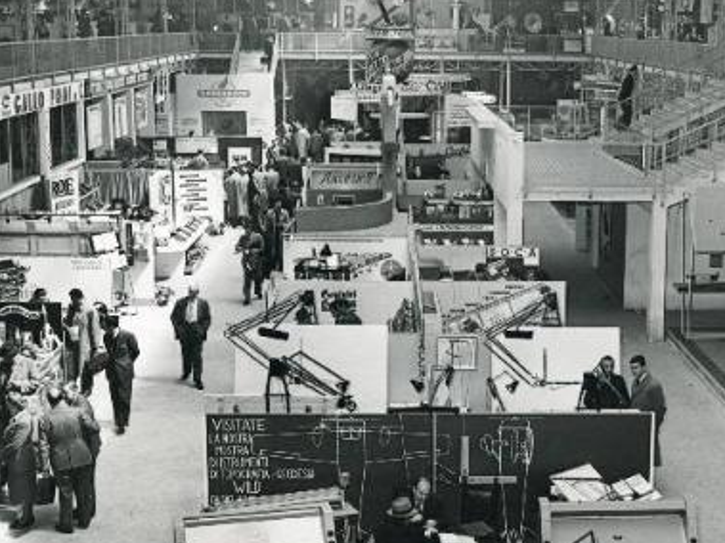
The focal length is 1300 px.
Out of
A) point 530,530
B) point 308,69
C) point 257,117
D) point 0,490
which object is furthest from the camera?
point 308,69

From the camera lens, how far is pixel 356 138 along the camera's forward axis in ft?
125

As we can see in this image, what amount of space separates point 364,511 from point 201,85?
30.1 m

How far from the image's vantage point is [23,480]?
13202 mm

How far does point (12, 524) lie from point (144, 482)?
1.74m

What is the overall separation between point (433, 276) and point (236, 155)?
661 inches

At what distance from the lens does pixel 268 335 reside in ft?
47.5

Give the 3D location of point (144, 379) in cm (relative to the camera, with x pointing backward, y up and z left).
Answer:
(-1897, -155, 312)

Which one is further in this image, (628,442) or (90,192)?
(90,192)

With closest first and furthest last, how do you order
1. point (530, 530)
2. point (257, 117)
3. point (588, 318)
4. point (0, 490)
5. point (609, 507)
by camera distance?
1. point (609, 507)
2. point (530, 530)
3. point (0, 490)
4. point (588, 318)
5. point (257, 117)

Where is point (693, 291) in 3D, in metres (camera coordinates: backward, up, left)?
(-21.77, -0.34, -5.59)

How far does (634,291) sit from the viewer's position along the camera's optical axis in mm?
23328

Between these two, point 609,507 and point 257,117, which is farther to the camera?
point 257,117

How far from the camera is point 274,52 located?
157 feet

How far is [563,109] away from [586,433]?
3292 cm

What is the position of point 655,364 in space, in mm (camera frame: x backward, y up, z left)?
(-19600, -1412, -4446)

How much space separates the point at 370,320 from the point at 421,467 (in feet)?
17.2

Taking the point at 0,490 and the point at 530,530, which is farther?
the point at 0,490

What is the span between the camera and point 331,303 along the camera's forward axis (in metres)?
16.2

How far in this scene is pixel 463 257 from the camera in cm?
1955

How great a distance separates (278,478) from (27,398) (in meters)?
3.66

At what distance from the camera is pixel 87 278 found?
19088mm

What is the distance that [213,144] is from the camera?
113ft
